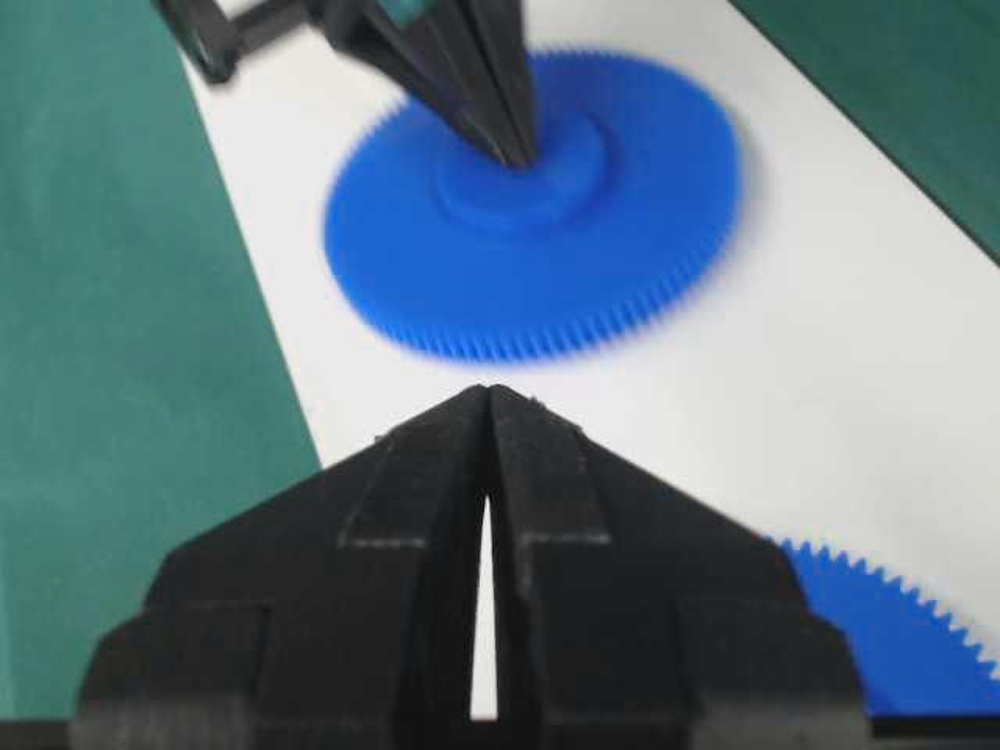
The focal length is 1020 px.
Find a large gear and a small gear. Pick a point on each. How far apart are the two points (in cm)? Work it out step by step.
Large gear: at (627, 236), depth ~ 33.6 cm
Small gear: at (900, 633), depth ~ 25.7 cm
Difference across the image ~ 12.7 cm
Depth difference = 33.6 - 25.7 = 7.9 cm
Straight-line distance = sqrt(difference across the image**2 + depth difference**2) = sqrt(12.7**2 + 7.9**2) = 15.0 cm
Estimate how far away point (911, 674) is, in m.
0.251
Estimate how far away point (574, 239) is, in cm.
34.0
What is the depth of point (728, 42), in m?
0.387
